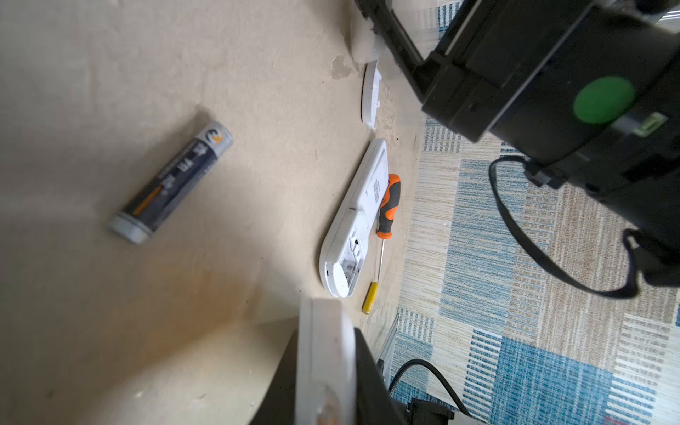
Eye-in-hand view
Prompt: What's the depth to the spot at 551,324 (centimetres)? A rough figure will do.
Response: 54 cm

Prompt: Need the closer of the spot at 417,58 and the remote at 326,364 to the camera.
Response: The remote at 326,364

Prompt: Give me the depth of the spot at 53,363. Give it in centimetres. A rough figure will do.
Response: 6 cm

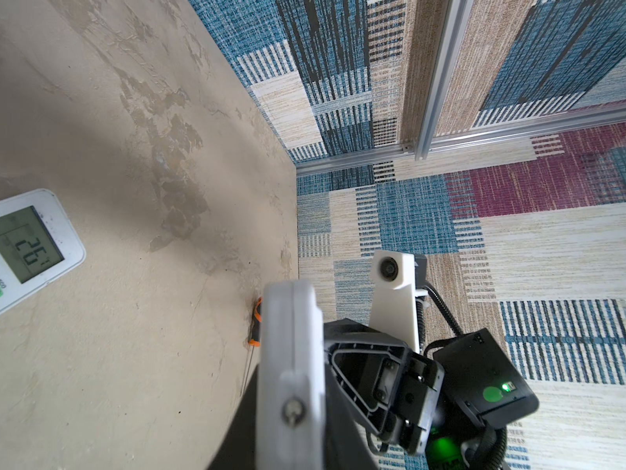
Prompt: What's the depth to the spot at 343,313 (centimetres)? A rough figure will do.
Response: 77 cm

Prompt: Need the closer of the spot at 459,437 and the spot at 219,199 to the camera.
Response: The spot at 459,437

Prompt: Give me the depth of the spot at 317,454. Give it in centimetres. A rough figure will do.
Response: 6 cm

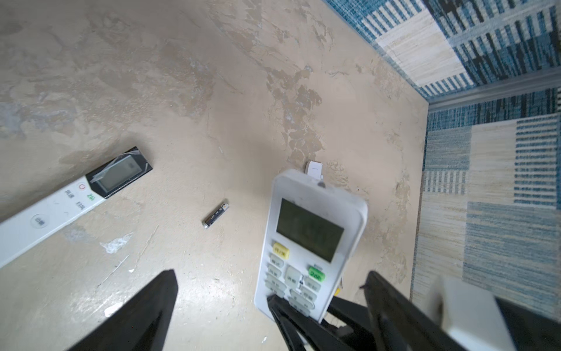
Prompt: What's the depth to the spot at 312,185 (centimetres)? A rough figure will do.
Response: 11 cm

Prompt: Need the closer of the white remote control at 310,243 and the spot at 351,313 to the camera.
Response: The white remote control at 310,243

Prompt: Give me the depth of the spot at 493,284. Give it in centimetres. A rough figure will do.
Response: 49 cm

